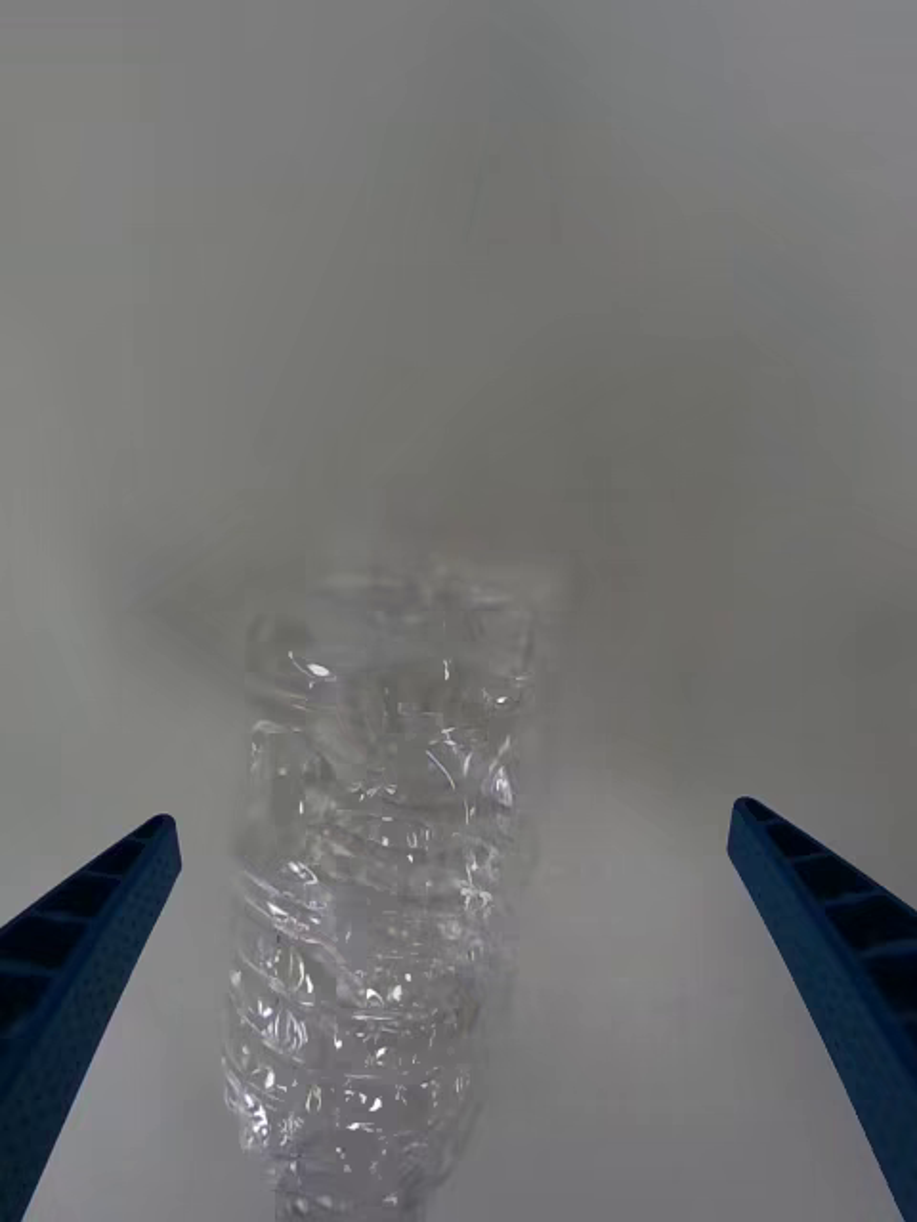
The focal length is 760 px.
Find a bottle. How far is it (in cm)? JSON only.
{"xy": [381, 854], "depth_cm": 18.9}
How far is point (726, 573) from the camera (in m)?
0.167
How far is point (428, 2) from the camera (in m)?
0.161
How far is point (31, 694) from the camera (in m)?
0.200
